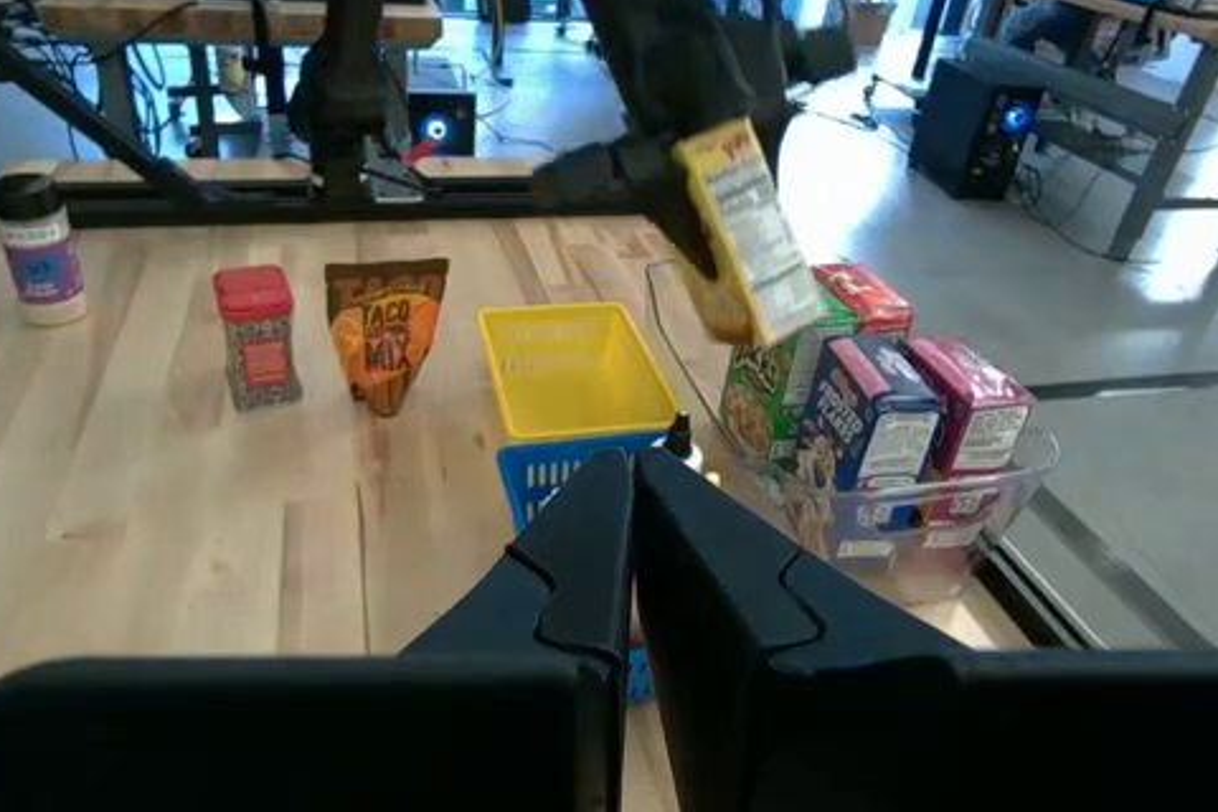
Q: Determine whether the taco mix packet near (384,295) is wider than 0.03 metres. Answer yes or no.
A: yes
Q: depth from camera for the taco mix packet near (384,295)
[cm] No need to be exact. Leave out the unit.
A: 55
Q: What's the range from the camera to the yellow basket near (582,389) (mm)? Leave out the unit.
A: 628
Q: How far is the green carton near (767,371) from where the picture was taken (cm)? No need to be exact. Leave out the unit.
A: 53
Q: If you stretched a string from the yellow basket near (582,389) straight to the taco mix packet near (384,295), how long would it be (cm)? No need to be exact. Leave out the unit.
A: 17
